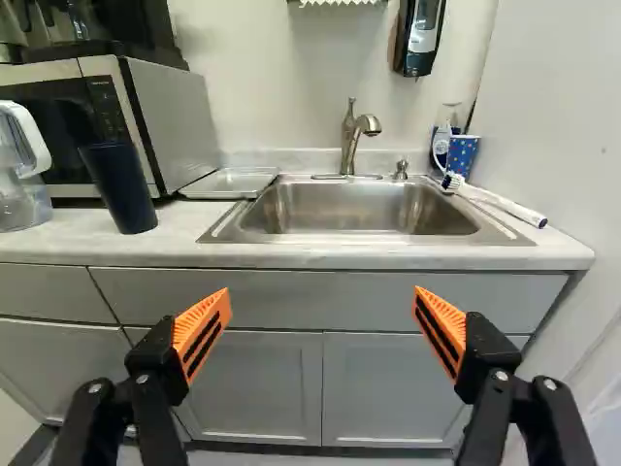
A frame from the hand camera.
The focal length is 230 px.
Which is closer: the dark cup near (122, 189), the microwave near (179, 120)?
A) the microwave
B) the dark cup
B
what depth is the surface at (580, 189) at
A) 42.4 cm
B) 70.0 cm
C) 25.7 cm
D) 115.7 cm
A
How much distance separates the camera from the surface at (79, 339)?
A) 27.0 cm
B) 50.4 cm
B
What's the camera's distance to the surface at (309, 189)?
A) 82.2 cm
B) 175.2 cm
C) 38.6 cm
A
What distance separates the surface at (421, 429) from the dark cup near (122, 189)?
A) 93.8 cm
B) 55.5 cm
A
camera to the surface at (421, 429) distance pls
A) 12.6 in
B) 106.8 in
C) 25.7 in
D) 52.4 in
C
